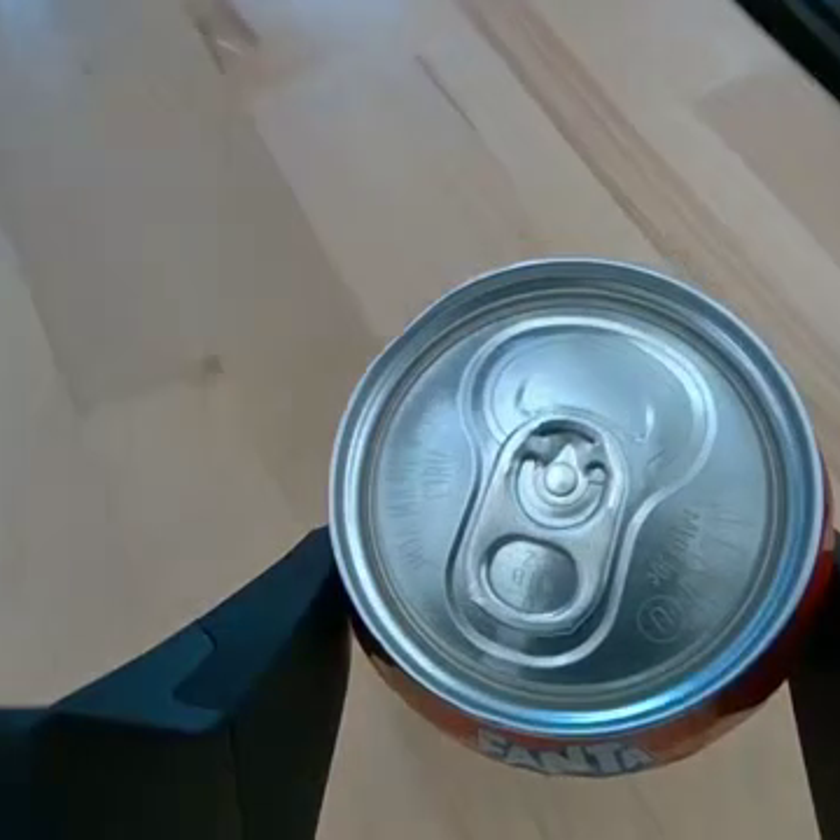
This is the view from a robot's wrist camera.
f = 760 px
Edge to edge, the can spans 2.1 inches.
